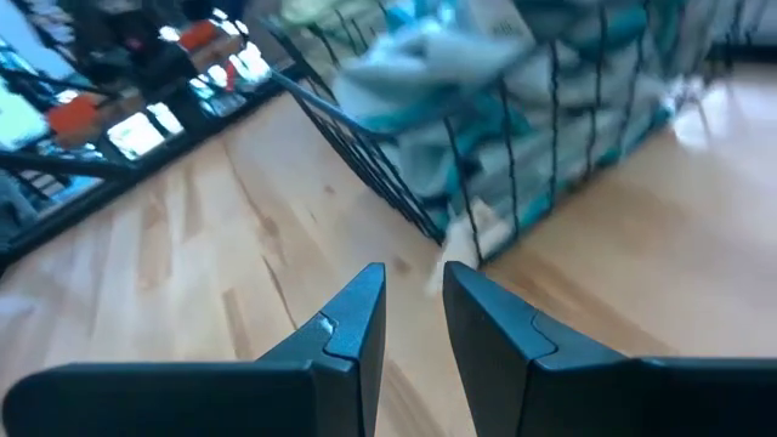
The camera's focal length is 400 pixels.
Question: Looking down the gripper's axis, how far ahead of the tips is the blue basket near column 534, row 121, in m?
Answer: 0.096m in the pointing direction.

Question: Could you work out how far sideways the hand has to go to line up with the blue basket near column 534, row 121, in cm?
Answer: 6.0cm right, approximately.

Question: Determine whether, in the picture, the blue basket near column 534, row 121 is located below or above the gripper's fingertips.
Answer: The blue basket near column 534, row 121 appears above the gripper's fingertips in the picture.

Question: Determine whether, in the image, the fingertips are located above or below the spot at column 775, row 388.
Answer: In the image, the fingertips are above the spot at column 775, row 388.

